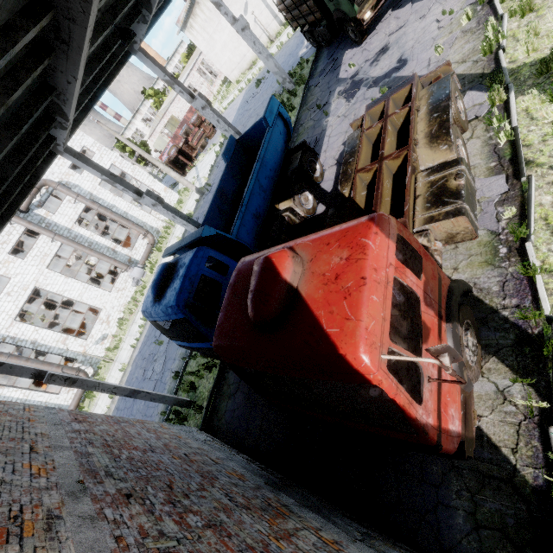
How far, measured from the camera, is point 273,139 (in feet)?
31.2

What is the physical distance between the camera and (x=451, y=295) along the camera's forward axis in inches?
150

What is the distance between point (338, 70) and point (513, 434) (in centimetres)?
1693

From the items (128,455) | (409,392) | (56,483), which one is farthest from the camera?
(128,455)

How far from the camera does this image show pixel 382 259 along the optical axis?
2844 mm

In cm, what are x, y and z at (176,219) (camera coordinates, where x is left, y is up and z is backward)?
(427, 246, -1184)

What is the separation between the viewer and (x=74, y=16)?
5477mm

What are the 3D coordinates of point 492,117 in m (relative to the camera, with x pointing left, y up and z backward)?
(-5.28, 3.89, -6.75)

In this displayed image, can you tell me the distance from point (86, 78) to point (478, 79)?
11.7 m

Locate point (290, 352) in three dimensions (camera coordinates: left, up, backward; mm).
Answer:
(-159, -841, -3074)

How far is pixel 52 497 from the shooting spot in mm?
3279

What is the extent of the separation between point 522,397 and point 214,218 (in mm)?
9590

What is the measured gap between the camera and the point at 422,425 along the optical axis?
279cm

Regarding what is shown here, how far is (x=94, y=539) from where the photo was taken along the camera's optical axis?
274 centimetres

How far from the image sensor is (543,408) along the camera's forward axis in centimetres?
405

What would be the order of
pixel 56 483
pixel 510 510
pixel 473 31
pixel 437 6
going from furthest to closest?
pixel 437 6, pixel 473 31, pixel 510 510, pixel 56 483

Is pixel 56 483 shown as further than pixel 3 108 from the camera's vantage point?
No

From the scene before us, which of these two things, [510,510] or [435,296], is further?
[510,510]

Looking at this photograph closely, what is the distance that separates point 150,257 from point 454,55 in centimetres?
2737

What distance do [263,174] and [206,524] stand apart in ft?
27.8

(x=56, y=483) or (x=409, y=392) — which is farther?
(x=56, y=483)

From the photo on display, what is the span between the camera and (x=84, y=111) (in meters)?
10.5

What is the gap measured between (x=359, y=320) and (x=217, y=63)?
42.6m
